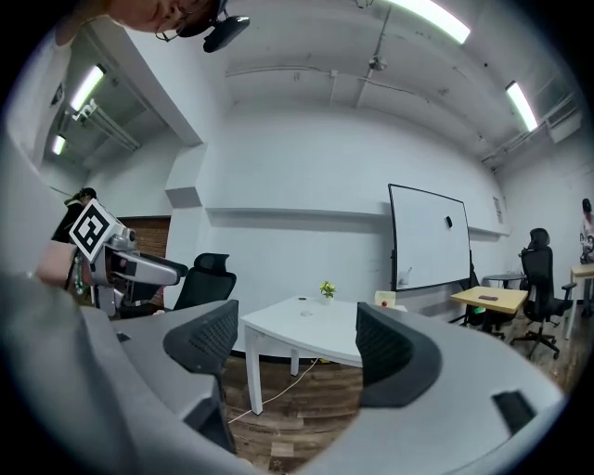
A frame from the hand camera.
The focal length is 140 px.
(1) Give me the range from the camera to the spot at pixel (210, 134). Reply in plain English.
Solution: The z-distance from the camera to the spot at pixel (210, 134) is 1.215m.
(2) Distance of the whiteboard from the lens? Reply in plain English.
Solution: The photo places the whiteboard at a depth of 1.023m.
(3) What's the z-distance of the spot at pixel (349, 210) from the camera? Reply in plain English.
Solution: Measured from the camera, the spot at pixel (349, 210) is 1.212m away.
